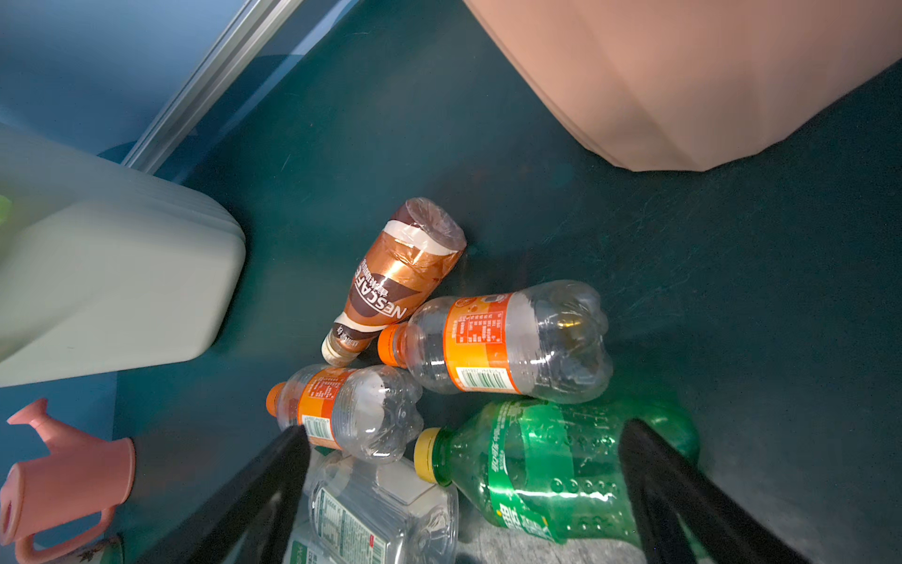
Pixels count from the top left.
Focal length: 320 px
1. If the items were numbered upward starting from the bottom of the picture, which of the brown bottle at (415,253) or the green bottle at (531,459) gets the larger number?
the brown bottle
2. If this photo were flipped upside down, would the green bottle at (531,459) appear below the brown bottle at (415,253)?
no
